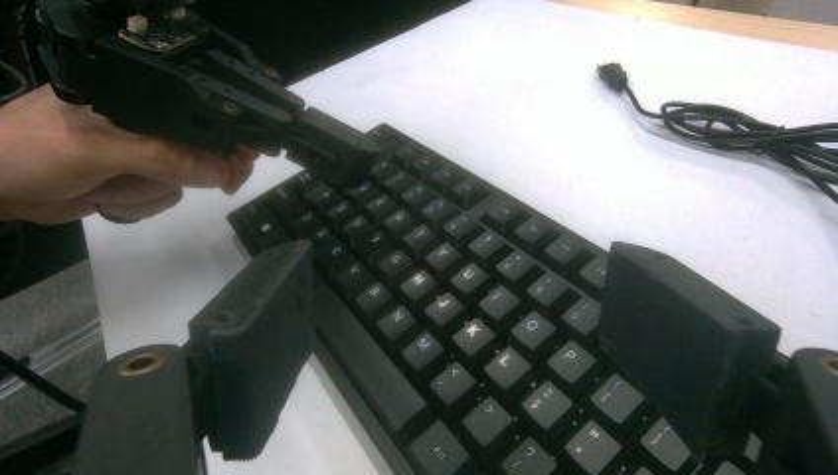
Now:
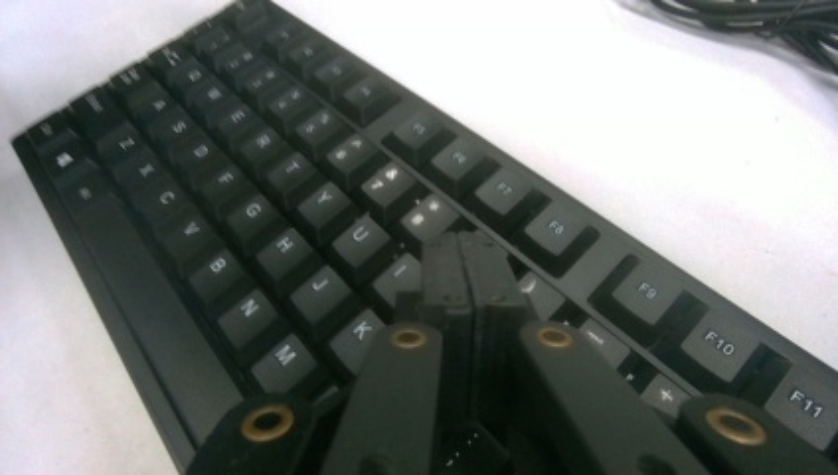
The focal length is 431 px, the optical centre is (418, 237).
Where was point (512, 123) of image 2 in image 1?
[568, 210]
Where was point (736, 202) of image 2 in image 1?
[737, 265]
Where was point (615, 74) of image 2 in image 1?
[644, 178]
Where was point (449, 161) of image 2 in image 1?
[527, 230]
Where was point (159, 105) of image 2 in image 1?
[326, 195]
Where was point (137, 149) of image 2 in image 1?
[313, 221]
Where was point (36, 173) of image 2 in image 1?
[244, 235]
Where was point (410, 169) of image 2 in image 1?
[499, 235]
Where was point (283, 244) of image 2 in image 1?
[417, 279]
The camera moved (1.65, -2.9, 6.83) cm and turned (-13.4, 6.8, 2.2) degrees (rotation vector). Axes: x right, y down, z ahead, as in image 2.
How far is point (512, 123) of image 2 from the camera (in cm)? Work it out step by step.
In image 1: (568, 210)
Lens distortion: small
Without the rotation = (568, 210) rotated by (13.4, -6.8, -2.2) degrees = (515, 103)
Disparity in y = 103 - 123 = -20 px
Pixels from centre = 103 - 237 = -134 px
Depth = (focal length * move down - pixels from centre * move ahead) / disparity = (431 * (-2.9) - (-134) * 6.83) / (-20) = (-1249.9 - (-915.22)) / (-20) = -334.68 / (-20) = 16.7 cm
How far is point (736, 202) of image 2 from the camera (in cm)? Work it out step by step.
In image 1: (737, 265)
Lens distortion: small
Without the rotation = (737, 265) rotated by (13.4, -6.8, -2.2) degrees = (667, 154)
Disparity in x = 667 - 736 = -69 px
Pixels from centre = 667 - 418 = 249 px
Depth = (focal length * move right - pixels from centre * move ahead) / disparity = (431 * 1.65 - 249 * 6.83) / (-69) = (711.15 - 1700.67) / (-69) = -989.52 / (-69) = 14.3 cm
